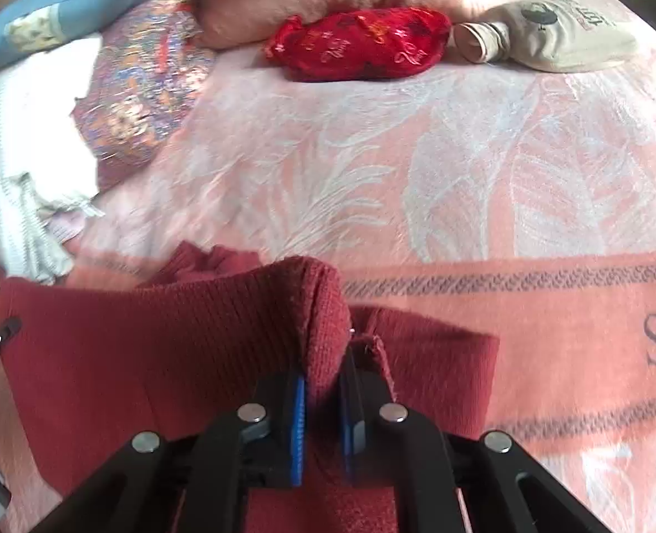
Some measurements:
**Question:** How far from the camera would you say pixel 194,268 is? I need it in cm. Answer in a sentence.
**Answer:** The distance between the lens and pixel 194,268 is 32.8 centimeters.

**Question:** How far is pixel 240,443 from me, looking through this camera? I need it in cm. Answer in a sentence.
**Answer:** Along the camera's viewing axis, pixel 240,443 is 6.0 centimeters out.

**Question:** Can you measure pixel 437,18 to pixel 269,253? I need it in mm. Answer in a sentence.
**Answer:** The Euclidean distance from pixel 437,18 to pixel 269,253 measures 407 millimeters.

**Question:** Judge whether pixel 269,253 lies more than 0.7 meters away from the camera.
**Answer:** Nope

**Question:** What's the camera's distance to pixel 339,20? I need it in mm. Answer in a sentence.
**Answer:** Pixel 339,20 appears at a camera distance of 415 millimeters.

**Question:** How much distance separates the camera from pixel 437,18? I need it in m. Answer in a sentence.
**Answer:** The camera is separated from pixel 437,18 by 0.374 meters.

